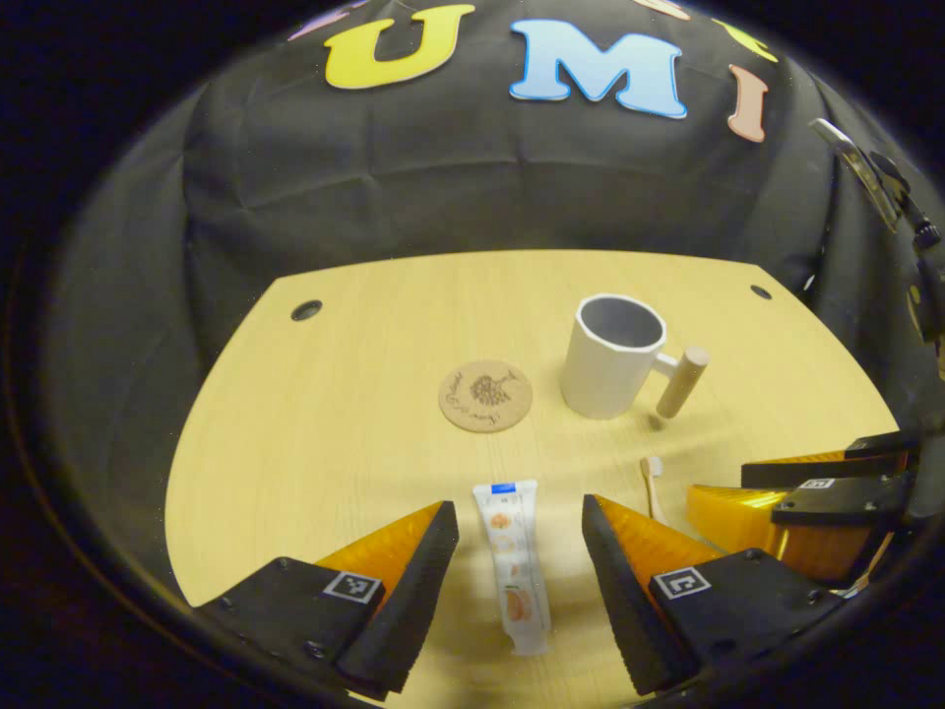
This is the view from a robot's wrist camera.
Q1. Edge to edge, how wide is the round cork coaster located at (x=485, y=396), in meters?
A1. 0.089 meters

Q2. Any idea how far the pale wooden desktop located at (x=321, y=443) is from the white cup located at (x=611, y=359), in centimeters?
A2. 27.0 centimeters

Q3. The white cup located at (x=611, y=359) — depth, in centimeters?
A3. 21.9 centimeters

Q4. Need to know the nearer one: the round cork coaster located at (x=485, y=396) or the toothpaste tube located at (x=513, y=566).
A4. the toothpaste tube

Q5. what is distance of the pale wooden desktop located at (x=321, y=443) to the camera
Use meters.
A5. 0.248 meters

